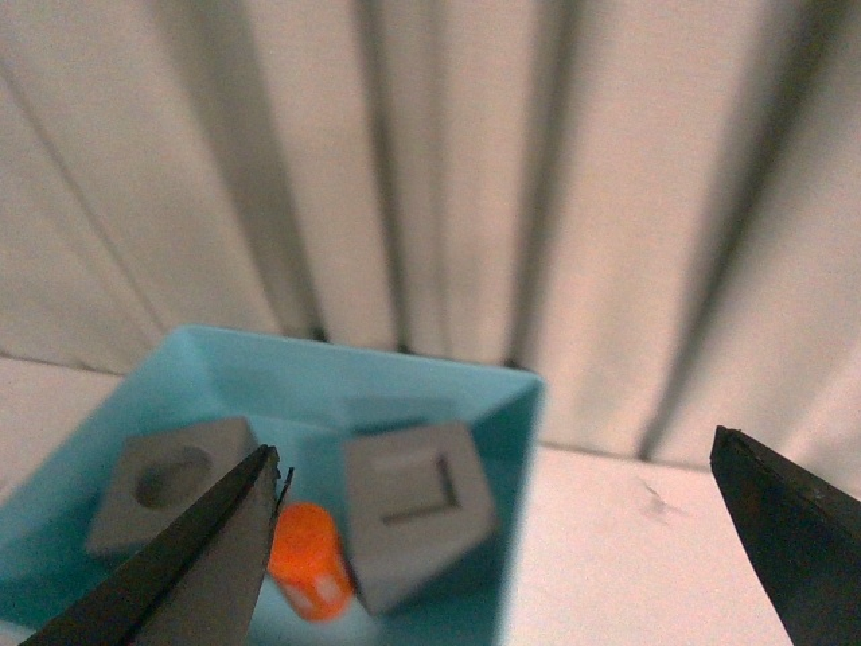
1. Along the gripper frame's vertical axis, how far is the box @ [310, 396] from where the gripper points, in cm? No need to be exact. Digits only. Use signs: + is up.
-21
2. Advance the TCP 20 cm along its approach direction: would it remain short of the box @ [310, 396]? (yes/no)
Yes
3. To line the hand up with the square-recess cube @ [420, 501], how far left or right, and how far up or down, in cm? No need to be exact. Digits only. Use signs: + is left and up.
[2, -19]
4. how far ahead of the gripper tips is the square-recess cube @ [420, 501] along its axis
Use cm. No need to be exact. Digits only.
16
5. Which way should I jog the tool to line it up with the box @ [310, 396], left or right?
left
